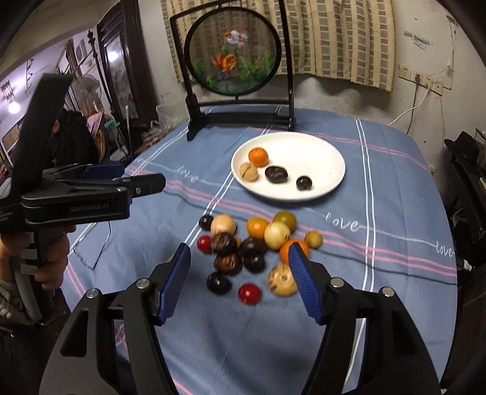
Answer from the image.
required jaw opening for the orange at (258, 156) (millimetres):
45
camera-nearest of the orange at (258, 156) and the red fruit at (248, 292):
red fruit
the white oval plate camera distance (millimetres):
445
